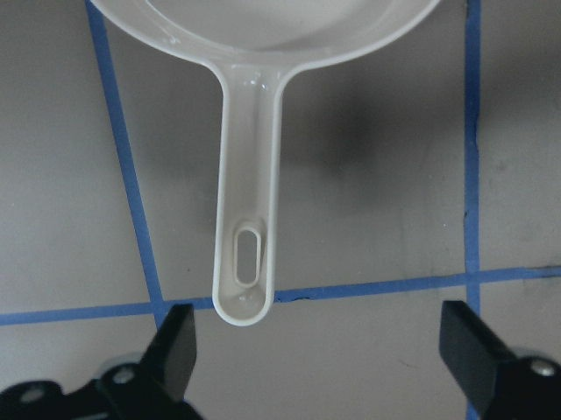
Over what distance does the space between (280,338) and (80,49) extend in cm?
24.9

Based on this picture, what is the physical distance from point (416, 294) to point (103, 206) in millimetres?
239

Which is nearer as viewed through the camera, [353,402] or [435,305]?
[435,305]

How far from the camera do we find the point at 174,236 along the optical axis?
30.1 cm

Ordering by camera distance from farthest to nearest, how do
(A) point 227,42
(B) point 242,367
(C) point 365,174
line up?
1. (B) point 242,367
2. (C) point 365,174
3. (A) point 227,42

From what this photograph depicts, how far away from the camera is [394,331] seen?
31.5 centimetres

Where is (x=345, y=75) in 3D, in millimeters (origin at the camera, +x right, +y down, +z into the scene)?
(38, -87, 268)

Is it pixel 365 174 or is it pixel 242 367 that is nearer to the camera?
pixel 365 174

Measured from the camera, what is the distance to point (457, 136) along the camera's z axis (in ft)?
0.905

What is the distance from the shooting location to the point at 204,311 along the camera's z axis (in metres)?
0.316

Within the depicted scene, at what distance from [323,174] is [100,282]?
18.8cm

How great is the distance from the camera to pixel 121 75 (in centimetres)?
27.3

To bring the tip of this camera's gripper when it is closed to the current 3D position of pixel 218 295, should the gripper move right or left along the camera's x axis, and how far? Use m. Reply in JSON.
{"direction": "left", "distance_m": 0.046}

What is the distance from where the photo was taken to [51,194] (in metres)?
0.295

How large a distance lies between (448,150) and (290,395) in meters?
0.227

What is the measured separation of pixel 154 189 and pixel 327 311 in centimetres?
15.6

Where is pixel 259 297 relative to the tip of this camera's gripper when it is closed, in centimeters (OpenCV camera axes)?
(-2.6, 0.7, 4.9)

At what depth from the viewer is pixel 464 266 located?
300 millimetres

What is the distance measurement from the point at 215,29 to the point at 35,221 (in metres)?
0.191

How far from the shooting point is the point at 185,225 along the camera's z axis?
299 millimetres

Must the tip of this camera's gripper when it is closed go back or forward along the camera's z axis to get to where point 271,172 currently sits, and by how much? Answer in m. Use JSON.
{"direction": "forward", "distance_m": 0.061}

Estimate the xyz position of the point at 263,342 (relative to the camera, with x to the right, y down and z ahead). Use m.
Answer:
(-0.019, 0.105, 0.321)

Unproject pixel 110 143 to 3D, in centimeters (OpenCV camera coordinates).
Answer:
(-12.4, -4.6, 28.5)

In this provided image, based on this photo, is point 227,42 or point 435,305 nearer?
point 227,42

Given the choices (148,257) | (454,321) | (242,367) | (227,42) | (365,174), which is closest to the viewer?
(454,321)

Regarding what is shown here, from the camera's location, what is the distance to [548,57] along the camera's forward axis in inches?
10.28

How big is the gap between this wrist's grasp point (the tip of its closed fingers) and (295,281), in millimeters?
149
